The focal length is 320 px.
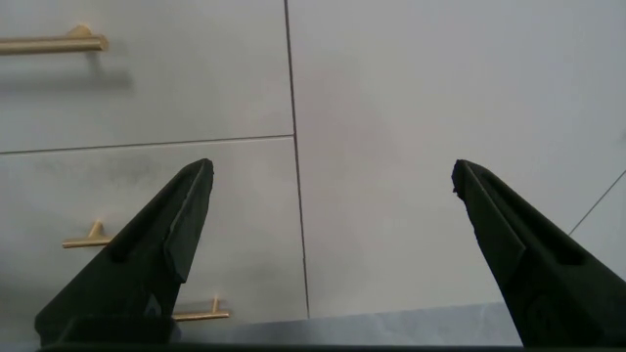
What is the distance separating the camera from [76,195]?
1.142ft

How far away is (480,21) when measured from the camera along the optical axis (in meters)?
0.247

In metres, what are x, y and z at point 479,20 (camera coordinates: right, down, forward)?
(0.131, -0.120, 0.246)

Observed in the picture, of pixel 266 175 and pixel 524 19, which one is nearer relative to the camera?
pixel 524 19

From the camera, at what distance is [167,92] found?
269mm

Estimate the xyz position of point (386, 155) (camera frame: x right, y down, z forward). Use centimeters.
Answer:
(8.1, -1.9, 34.7)

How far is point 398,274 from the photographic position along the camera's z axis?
1.813ft

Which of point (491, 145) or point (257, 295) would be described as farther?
point (257, 295)

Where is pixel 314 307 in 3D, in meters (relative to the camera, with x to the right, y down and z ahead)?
(0.005, 0.270, 0.639)

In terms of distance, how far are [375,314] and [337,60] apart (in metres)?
0.573

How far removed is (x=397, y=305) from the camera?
65.4 centimetres

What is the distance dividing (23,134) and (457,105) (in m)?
0.403

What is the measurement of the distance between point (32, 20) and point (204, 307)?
514mm

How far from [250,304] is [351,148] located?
0.415m

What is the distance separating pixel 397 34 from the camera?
25.1 cm

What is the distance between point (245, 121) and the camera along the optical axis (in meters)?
0.297

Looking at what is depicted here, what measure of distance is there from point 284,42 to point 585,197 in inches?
18.27

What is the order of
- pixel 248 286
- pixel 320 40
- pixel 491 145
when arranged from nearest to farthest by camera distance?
pixel 320 40 → pixel 491 145 → pixel 248 286

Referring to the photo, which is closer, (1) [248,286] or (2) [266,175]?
(2) [266,175]

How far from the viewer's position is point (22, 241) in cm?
40.1

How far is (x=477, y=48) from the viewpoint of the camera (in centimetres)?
26.4

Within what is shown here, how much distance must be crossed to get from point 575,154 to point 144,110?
47.1cm

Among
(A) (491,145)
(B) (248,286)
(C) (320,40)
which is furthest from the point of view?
(B) (248,286)
